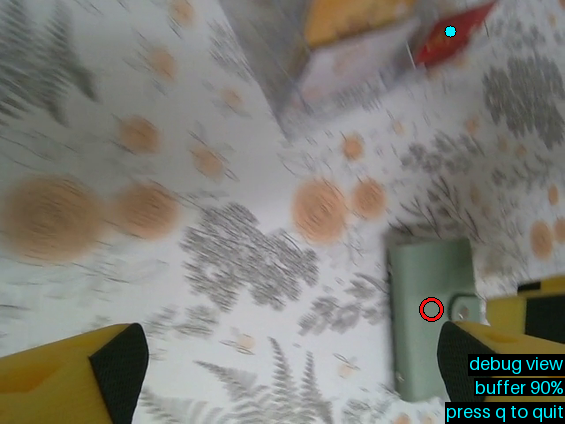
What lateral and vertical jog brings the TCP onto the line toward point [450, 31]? 0.118 m right, 0.082 m up
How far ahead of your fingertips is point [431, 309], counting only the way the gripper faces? about 0.113 m
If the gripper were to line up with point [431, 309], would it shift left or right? right
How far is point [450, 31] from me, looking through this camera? about 0.249 m
